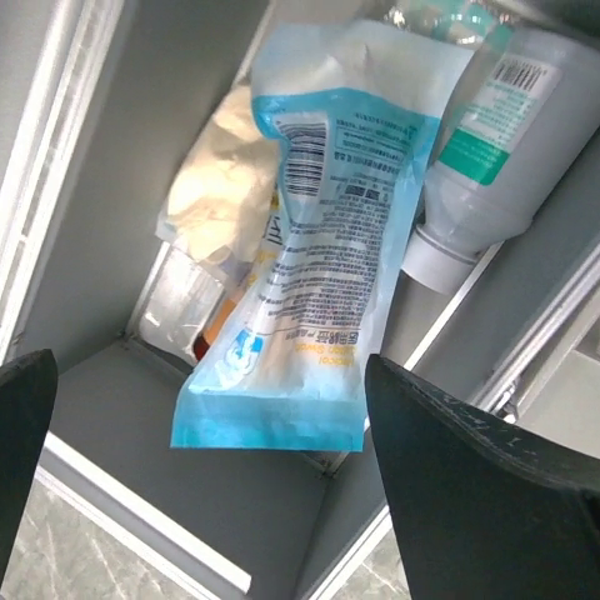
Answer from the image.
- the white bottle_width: 43mm
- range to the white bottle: 196mm
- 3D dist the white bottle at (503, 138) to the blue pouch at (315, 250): 79mm
